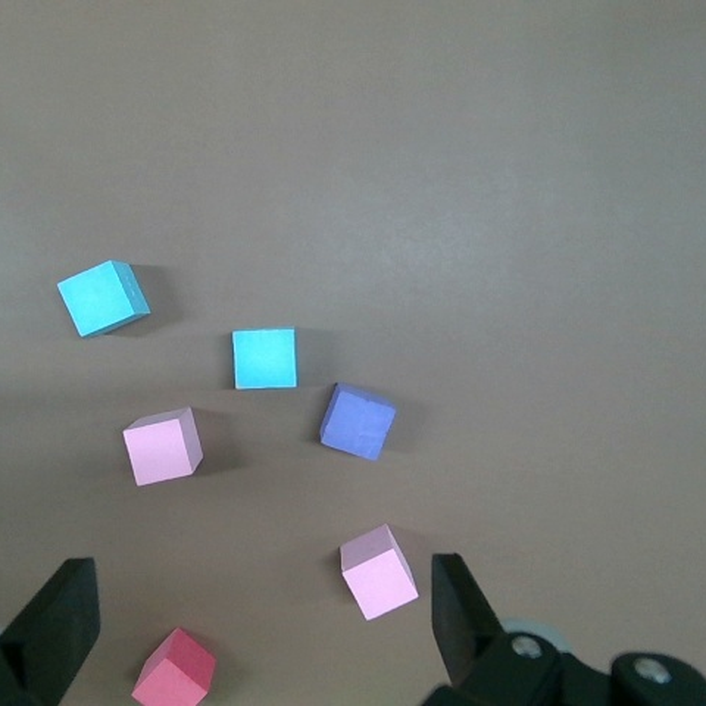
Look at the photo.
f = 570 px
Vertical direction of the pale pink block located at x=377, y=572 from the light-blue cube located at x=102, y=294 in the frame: down
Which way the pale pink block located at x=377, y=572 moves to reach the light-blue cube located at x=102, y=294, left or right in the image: left.
